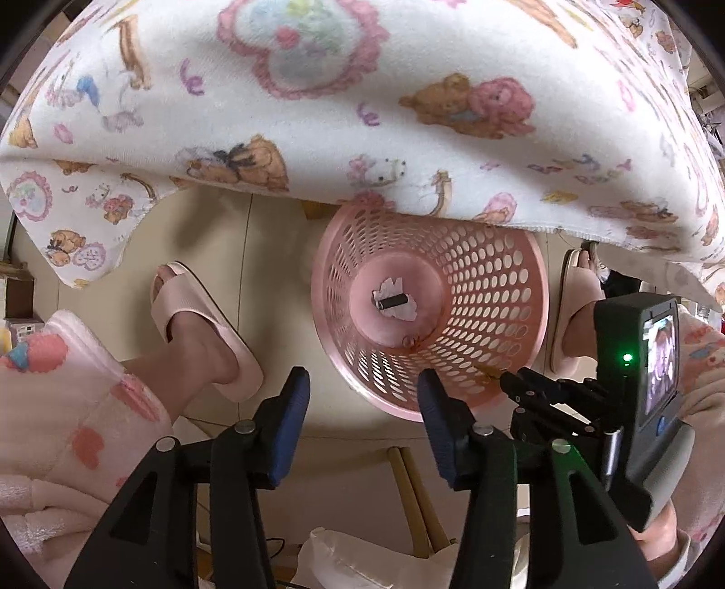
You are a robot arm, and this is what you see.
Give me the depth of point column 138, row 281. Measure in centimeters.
41.8 centimeters
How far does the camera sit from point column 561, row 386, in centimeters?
17.4 centimeters
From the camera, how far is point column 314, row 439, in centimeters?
44.0 centimeters
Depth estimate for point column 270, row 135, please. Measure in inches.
2.5 inches
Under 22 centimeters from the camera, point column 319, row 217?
Nope
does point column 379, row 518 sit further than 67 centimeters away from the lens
Nope
